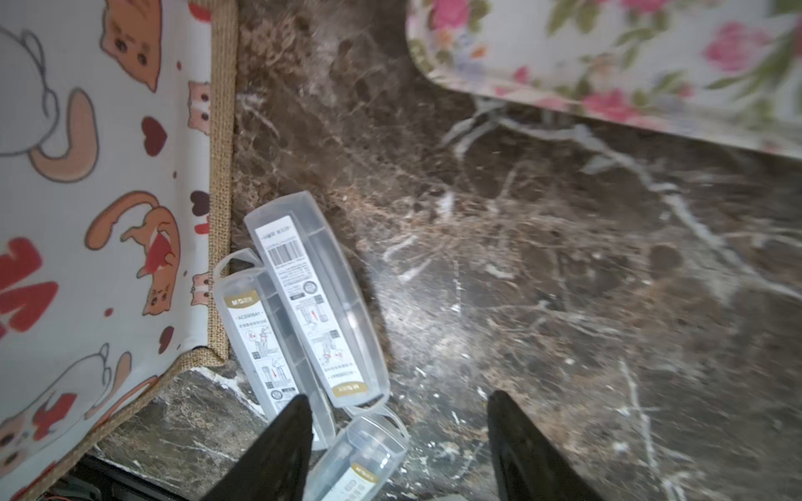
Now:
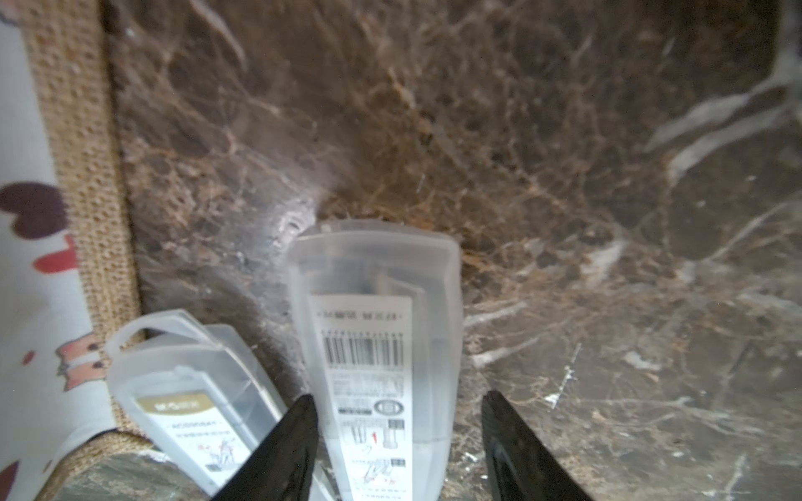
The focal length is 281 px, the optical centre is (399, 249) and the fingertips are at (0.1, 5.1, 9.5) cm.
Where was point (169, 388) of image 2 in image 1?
[239, 289]
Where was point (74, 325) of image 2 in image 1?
[201, 265]
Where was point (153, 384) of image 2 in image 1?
[232, 287]
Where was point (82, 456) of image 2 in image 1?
[189, 358]
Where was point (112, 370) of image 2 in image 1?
[215, 286]
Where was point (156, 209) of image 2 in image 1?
[242, 202]
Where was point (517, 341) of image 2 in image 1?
[419, 262]
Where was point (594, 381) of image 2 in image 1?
[476, 290]
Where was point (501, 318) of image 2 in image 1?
[405, 247]
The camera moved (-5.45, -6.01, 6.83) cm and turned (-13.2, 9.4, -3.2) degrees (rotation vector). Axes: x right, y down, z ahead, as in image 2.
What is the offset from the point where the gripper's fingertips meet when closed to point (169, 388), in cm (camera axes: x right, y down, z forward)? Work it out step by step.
Match in image 1: (239, 289)
Lens distortion: small
Without the rotation = (239, 289) rotated by (13.2, -9.4, 3.2) degrees = (171, 213)
Shift in y = 213 − 388 = -175 px
Pixels from centre = 213 − 249 = -36 px
Depth = (focal length × move down − pixels from centre × move ahead) / shift = (281 × (-6.01) − (-36) × 6.83) / (-175) = (-1688.81 − (-245.88)) / (-175) = -1442.93 / (-175) = 8.2 cm
Right of the camera ≈ -6.8 cm
Down from the camera ≈ 3.8 cm
From the fingertips = (right, down, depth) − fingertips = (-6.8, 3.8, 8.2) − (0.1, 5.1, 9.5) = (-6.9, -1.3, -1.3) cm
Between the fingers? no
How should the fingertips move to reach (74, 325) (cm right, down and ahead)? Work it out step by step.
Match in image 1: (201, 265)
Lens distortion: small
Without the rotation = (201, 265) rotated by (13.2, -9.4, 3.2) degrees = (118, 183)
Shift in y = 183 − 325 = -142 px
Pixels from centre = 183 − 249 = -66 px
Depth = (focal length × move down − pixels from centre × move ahead) / shift = (281 × (-6.01) − (-66) × 6.83) / (-142) = (-1688.81 − (-450.78)) / (-142) = -1238.03 / (-142) = 8.7 cm
Right of the camera ≈ -10.1 cm
Down from the camera ≈ 2.2 cm
From the fingertips = (right, down, depth) − fingertips = (-10.1, 2.2, 8.7) − (0.1, 5.1, 9.5) = (-10.2, -2.9, -0.8) cm
Between the fingers? no
